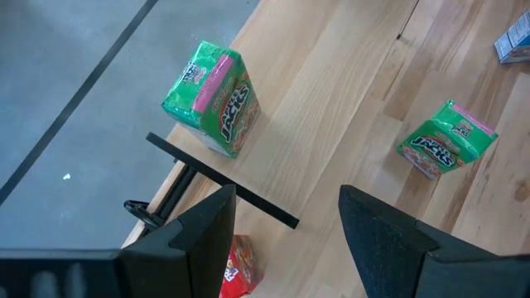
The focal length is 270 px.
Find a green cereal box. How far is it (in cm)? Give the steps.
Pixel: (450, 141)
Opposite edges: (427, 121), (467, 163)
Span in the image = sqrt((467 - 427)^2 + (163 - 121)^2) = 58 px
Actual span: about 7.3 cm
Distance from the camera = focal length * actual span / span in the image = 270 * 7.3 / 58 = 34.0 cm
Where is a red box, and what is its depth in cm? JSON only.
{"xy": [243, 274], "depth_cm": 32.8}
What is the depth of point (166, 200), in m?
0.466
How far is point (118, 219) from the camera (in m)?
1.390
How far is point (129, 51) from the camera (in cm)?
167.2
